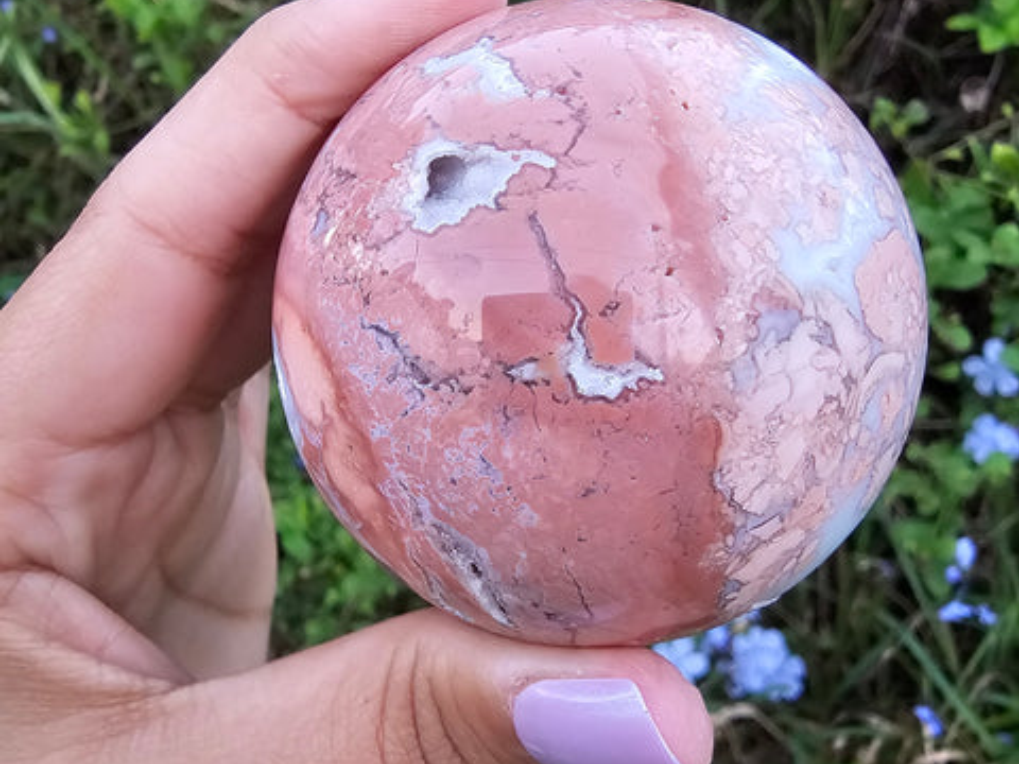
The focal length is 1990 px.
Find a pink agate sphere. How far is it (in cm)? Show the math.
Pixel: (599, 319)
Edges: (294, 427), (905, 211)
Apparent span = sqrt((905 - 294)**2 + (427 - 211)**2) = 648 px
True span ~ 6.6 cm
Depth = focal length * true span / apparent span = 1990 * 6.6 / 648 = 20.3 cm
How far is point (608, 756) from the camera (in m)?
0.217
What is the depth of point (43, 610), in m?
0.239
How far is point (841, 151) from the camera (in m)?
0.210
